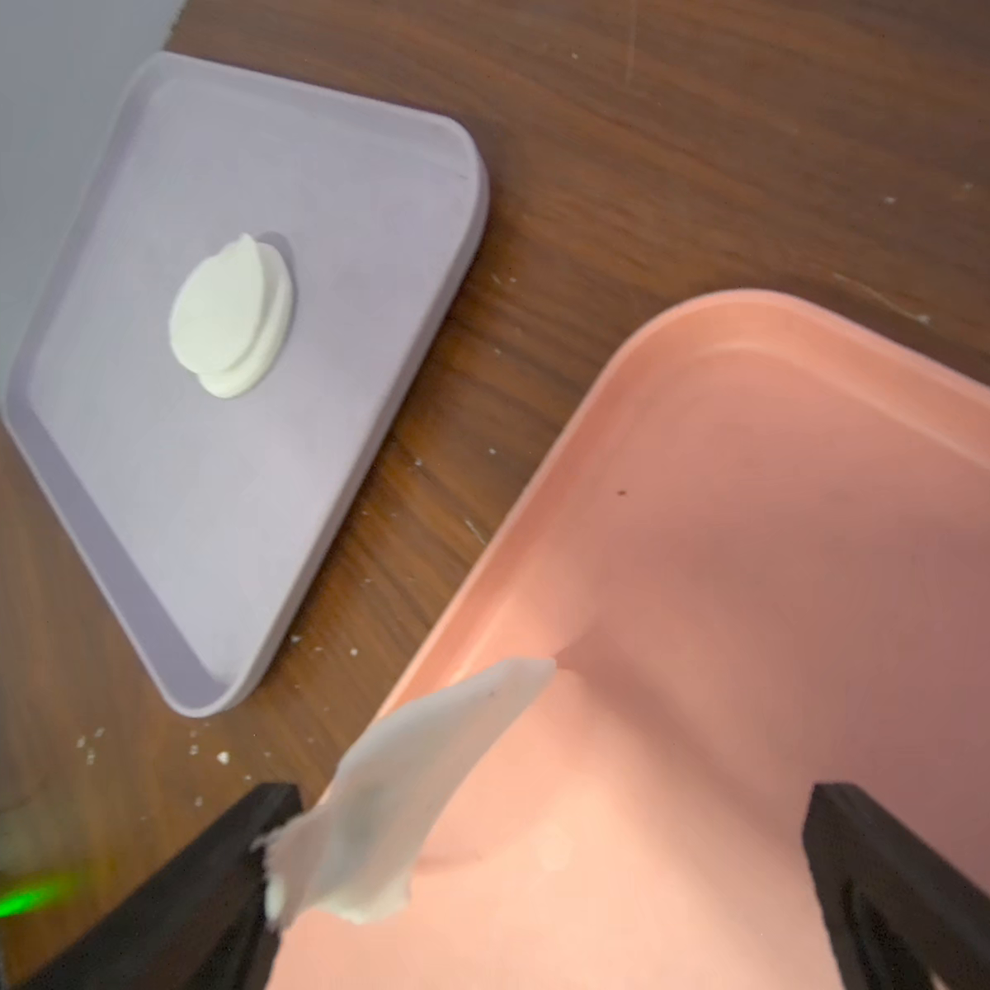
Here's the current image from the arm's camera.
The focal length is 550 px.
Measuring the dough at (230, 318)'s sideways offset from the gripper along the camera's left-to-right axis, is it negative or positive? negative
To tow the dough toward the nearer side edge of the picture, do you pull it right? no
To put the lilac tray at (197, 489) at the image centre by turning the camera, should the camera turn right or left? left
